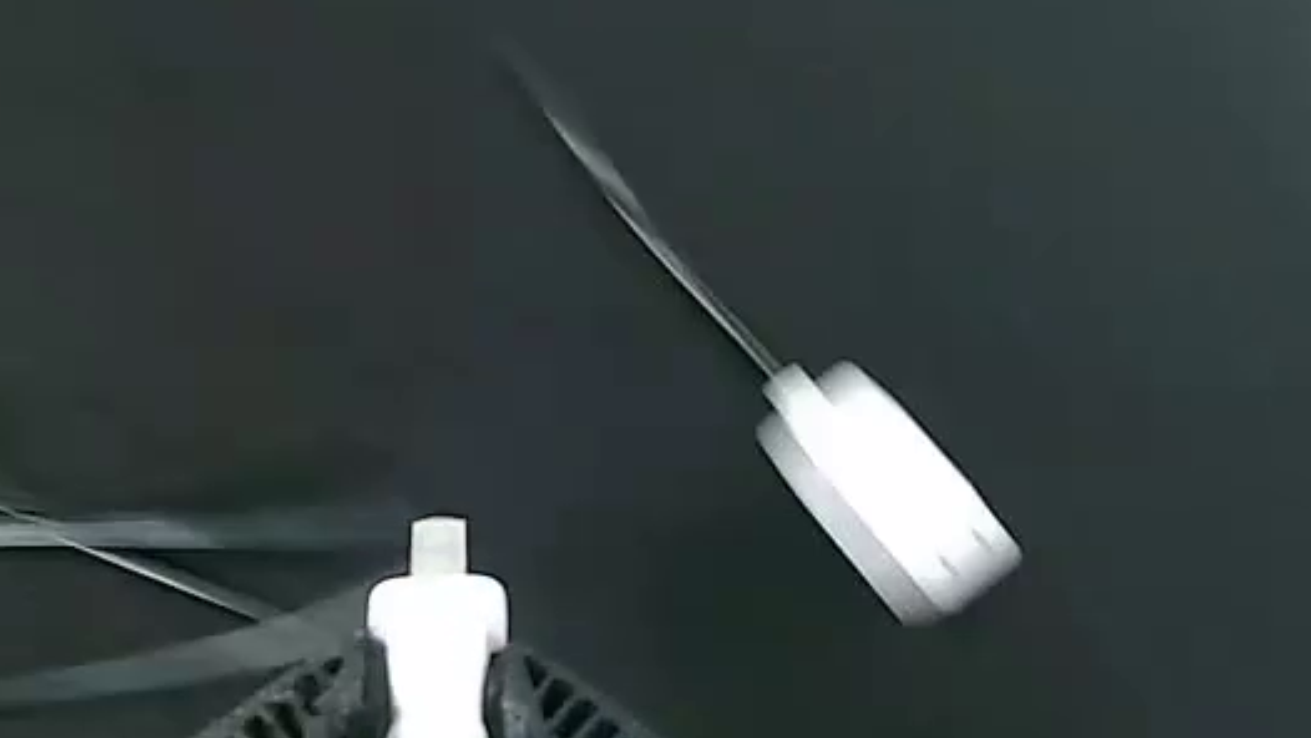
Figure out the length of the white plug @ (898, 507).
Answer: About 7.6 centimeters, I think.
